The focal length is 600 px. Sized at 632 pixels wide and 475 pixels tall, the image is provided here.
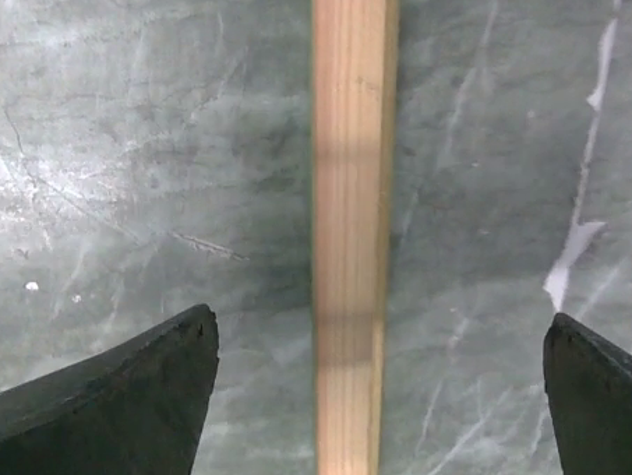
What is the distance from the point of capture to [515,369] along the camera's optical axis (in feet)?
0.623

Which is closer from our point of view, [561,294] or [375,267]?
[375,267]

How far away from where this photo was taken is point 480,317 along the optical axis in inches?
7.12

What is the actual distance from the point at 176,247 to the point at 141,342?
1.92 inches

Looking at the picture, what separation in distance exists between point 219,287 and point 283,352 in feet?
0.093

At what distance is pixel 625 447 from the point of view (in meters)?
0.087

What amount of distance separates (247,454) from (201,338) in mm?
73

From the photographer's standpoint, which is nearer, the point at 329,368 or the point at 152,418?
the point at 152,418

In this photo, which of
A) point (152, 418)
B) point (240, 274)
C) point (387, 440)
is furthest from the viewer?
point (387, 440)

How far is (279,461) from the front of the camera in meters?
0.198

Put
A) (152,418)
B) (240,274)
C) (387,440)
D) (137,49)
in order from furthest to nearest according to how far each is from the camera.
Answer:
(387,440) → (240,274) → (137,49) → (152,418)

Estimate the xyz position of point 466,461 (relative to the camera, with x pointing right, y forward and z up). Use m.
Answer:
(0.053, 0.205, -0.079)

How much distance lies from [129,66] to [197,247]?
1.88 inches

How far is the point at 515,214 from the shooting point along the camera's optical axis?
0.168 metres

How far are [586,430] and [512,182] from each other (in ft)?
0.252

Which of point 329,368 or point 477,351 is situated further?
point 477,351

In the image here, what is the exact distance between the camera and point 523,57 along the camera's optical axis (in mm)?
150

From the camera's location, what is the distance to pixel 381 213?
14.4 centimetres

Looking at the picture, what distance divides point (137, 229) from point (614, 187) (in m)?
0.133

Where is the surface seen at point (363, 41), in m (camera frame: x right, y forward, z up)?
(0.010, 0.126, 0.041)

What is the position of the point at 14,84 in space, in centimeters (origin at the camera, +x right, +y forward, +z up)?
(-6.7, 14.8, 3.4)

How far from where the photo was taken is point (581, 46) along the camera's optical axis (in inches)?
5.89

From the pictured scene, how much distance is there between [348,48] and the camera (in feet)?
0.416
